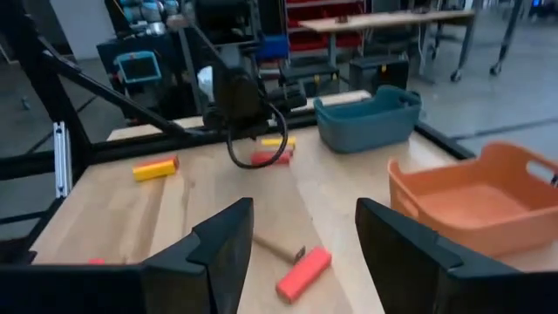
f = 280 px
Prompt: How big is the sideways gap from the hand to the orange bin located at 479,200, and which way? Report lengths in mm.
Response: 285 millimeters to the right

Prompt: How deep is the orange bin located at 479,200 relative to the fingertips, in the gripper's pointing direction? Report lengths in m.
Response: 0.272 meters

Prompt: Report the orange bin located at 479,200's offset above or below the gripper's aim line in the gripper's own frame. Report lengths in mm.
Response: 148 millimeters down

